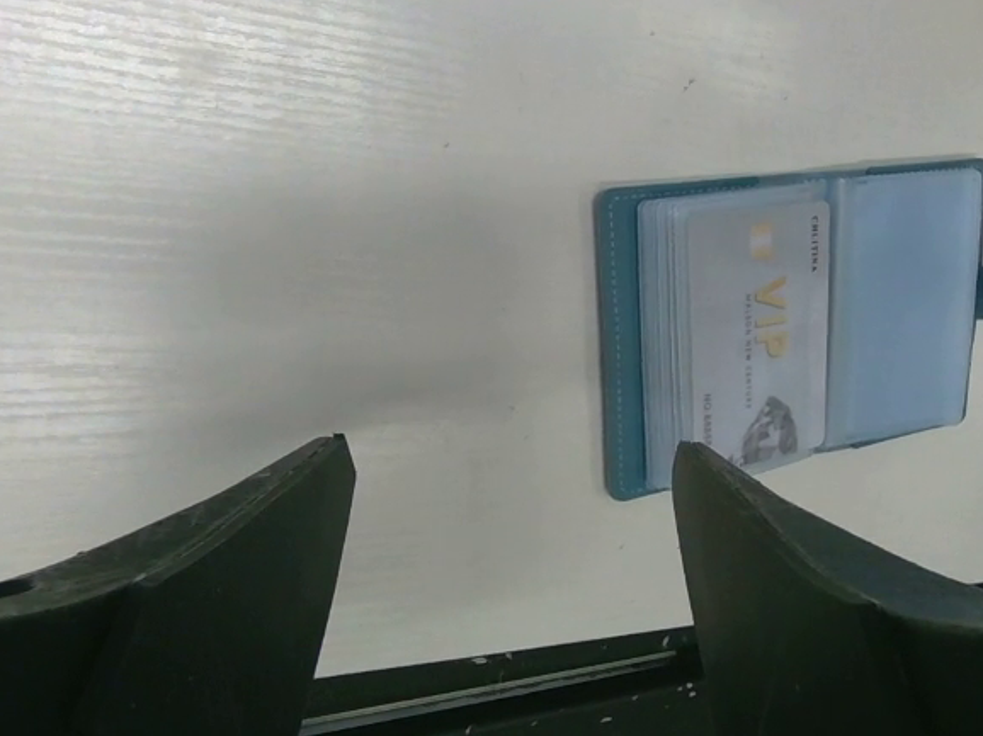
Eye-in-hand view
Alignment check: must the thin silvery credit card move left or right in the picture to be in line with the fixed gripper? Left.
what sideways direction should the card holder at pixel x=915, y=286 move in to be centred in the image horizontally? Left.
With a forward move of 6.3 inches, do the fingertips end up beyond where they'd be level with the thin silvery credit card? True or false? True.
